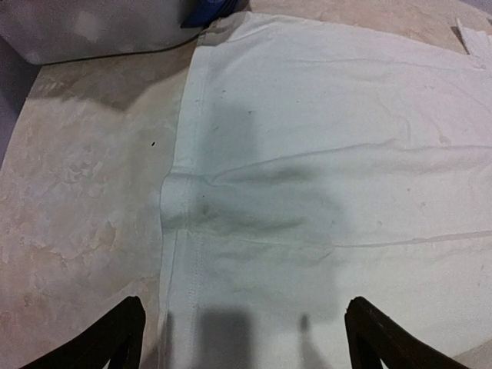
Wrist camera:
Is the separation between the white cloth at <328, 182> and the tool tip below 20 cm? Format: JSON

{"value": true}

